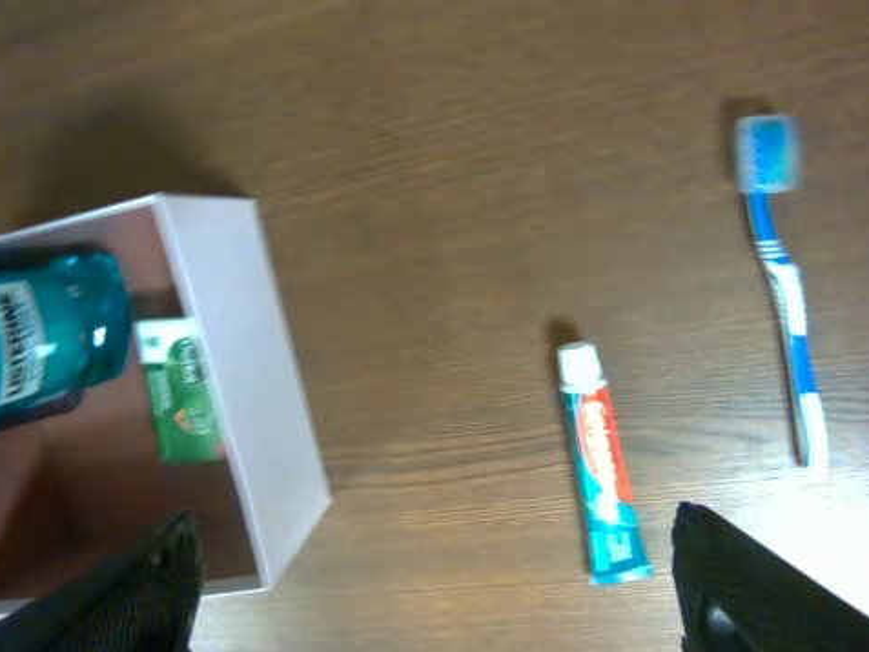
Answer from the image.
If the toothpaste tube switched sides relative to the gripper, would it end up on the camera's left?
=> yes
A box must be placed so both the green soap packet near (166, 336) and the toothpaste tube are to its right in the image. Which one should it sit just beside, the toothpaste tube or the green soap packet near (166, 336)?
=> the green soap packet
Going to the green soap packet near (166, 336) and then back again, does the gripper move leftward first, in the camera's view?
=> yes
